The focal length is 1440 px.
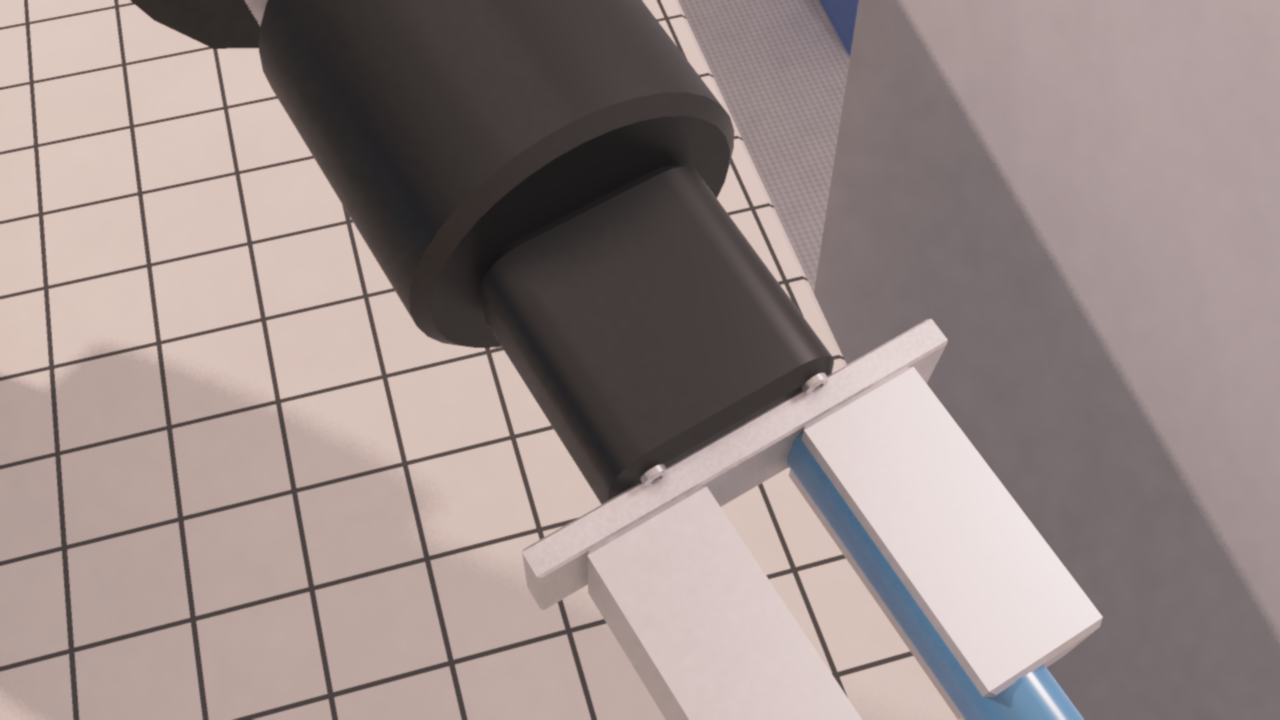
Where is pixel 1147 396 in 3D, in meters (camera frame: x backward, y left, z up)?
(-0.767, -0.270, -0.019)

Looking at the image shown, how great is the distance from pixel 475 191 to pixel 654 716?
24.2cm

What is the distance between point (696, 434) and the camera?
251 mm

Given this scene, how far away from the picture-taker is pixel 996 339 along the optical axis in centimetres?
94.1

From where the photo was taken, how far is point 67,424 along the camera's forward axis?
1.671 feet

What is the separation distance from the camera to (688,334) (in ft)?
0.846

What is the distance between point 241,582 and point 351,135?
0.809ft

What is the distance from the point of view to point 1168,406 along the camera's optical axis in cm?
74.8

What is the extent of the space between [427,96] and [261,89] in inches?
14.77

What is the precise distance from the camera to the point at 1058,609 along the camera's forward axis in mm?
242

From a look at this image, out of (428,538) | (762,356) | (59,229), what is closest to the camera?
(762,356)

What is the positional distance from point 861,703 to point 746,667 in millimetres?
225

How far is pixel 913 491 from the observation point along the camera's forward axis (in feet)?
0.822

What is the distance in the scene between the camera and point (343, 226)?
562 mm

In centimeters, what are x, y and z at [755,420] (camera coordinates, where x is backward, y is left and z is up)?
(-25.6, -2.1, -1.1)

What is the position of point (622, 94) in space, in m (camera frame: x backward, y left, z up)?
(-0.255, 0.003, 0.047)

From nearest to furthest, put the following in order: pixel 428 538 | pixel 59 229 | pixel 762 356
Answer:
pixel 762 356 → pixel 428 538 → pixel 59 229

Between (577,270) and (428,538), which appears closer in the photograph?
(577,270)

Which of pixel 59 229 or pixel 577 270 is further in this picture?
pixel 59 229

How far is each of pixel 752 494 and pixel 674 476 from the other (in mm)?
244

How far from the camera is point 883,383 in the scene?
259 millimetres

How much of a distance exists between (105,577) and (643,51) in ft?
0.992

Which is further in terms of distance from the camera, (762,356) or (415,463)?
(415,463)
